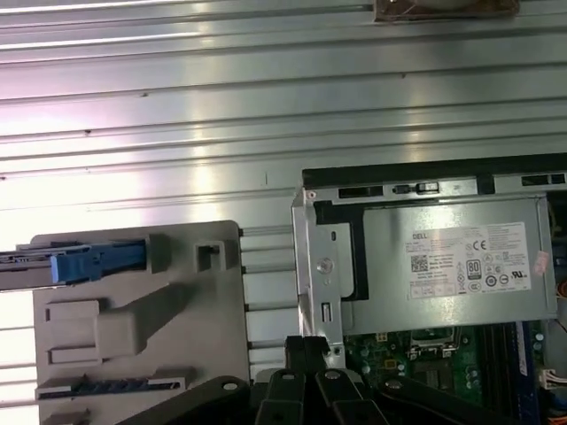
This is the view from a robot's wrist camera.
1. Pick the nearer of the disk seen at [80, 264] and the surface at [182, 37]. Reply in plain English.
That's the disk seen at [80, 264].
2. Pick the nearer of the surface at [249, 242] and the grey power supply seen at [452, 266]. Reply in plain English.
That's the grey power supply seen at [452, 266].
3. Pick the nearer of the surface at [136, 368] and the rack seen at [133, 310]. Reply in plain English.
That's the rack seen at [133, 310].
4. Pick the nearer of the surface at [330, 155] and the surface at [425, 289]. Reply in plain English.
That's the surface at [425, 289].
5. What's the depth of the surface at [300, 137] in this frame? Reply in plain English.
38.1 cm, roughly.
